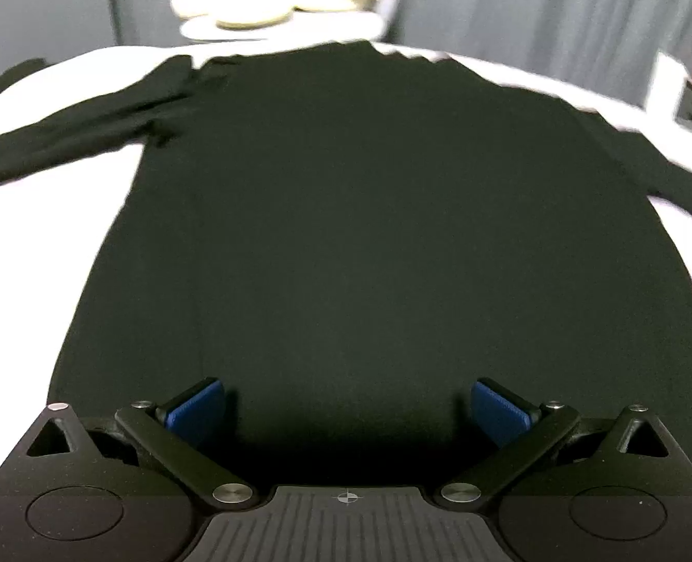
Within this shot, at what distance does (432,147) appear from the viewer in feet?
0.753

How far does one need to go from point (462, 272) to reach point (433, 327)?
3.3cm

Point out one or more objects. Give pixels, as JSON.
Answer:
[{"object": "lilac bed cover", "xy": [9, 267]}]

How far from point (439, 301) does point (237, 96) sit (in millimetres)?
212

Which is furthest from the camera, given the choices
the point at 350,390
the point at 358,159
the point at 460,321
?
the point at 358,159

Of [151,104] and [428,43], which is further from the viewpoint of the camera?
[428,43]

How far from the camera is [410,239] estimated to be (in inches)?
7.02

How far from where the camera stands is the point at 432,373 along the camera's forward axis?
0.139 m

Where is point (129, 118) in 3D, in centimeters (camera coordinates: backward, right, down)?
(-25.4, -17.0, -13.0)

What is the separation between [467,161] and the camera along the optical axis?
0.734 feet

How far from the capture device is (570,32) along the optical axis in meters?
0.920

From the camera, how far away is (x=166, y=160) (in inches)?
8.18

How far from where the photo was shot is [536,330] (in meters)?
0.153

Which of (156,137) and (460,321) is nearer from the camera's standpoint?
(460,321)

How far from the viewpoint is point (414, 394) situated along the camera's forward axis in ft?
0.436

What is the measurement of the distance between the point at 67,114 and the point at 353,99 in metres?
0.259

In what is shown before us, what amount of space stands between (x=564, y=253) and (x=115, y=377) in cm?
21.5

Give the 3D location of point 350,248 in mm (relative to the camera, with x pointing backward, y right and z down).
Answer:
(-172, 2, -14)
